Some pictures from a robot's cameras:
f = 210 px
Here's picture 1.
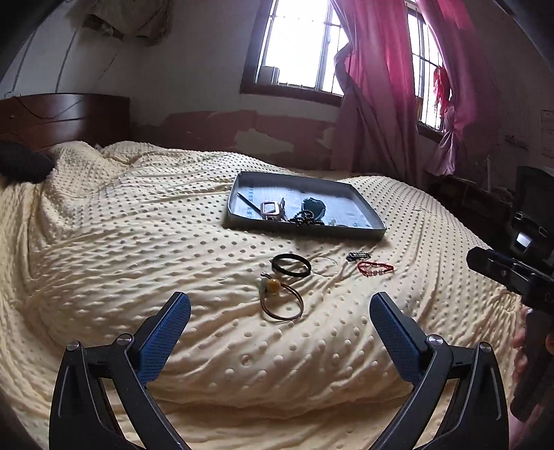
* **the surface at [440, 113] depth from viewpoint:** 108.6 cm
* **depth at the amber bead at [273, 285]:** 25.4 cm
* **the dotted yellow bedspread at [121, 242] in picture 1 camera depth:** 25.2 cm
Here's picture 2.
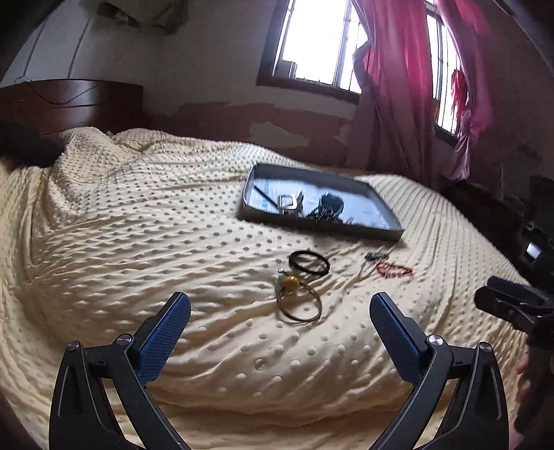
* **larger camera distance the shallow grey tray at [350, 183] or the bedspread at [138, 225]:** the shallow grey tray
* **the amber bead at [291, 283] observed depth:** 23.8 cm
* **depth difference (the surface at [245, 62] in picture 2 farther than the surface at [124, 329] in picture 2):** 87.3 cm
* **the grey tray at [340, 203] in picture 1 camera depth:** 58.2 cm
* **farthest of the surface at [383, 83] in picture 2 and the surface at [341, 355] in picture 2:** the surface at [383, 83] in picture 2
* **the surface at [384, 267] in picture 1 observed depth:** 33.8 cm
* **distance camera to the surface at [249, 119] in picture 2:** 119.4 cm
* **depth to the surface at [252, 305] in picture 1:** 23.7 cm
